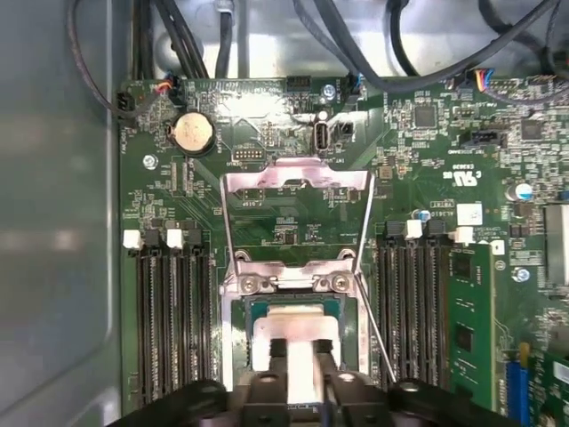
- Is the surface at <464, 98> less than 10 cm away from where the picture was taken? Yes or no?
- no
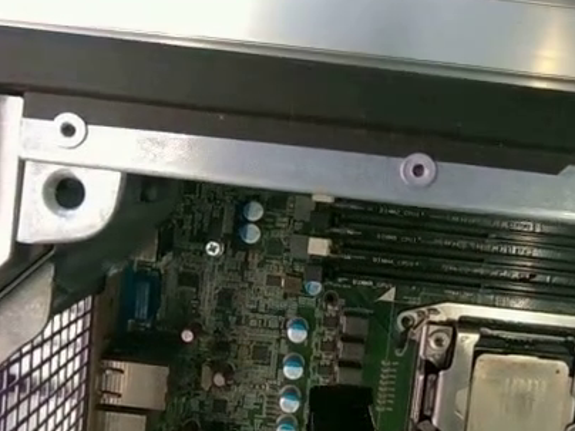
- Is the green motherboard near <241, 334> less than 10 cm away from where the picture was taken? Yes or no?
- no
